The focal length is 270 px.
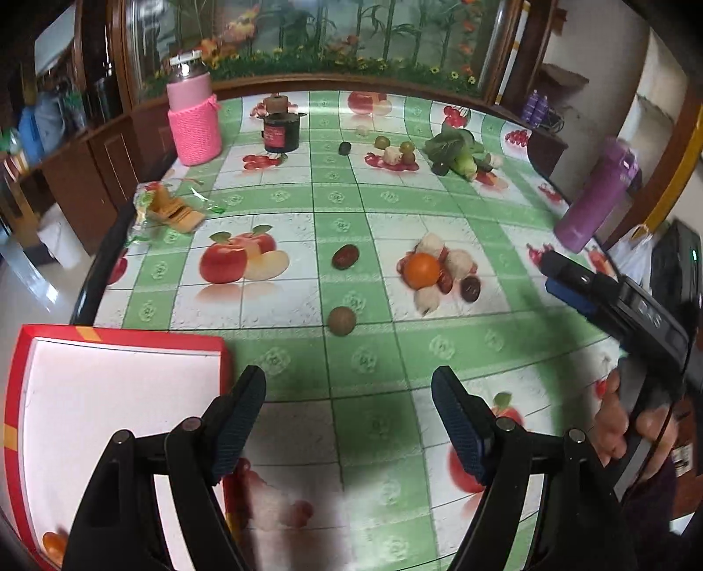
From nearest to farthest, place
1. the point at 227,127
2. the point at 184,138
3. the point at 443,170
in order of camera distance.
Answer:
1. the point at 184,138
2. the point at 443,170
3. the point at 227,127

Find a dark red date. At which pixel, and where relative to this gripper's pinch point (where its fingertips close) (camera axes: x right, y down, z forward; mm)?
(345, 256), offset (-3, -71, 107)

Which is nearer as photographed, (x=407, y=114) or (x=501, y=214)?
(x=501, y=214)

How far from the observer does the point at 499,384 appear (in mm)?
197

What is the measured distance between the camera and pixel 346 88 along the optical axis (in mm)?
912

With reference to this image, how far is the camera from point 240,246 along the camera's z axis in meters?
0.252

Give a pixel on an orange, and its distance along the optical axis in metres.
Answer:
(422,270), 0.226 metres

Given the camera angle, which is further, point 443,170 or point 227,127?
point 227,127

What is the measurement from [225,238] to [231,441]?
23.1cm

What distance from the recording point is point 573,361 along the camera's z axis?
21.4 centimetres

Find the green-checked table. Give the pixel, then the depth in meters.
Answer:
(440, 211), 0.320 meters

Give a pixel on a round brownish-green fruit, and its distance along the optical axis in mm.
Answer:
(342, 321), 210 mm

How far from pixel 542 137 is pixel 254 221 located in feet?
5.446

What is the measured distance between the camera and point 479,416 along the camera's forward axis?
0.253 ft

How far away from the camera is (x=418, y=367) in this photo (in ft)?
0.661

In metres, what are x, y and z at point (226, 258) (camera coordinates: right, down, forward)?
(-0.118, -0.037, 0.241)

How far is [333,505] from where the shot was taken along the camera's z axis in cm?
13.7

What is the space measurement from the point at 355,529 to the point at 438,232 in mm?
298

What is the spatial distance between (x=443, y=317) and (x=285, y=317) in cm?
13.7

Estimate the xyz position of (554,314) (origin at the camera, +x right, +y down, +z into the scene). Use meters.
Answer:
(0.241, 0.021, 0.250)

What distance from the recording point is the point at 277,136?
0.344 meters

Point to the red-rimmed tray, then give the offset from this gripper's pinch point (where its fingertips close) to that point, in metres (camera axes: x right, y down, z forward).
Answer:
(123, 338), offset (-0.174, -0.002, 0.023)
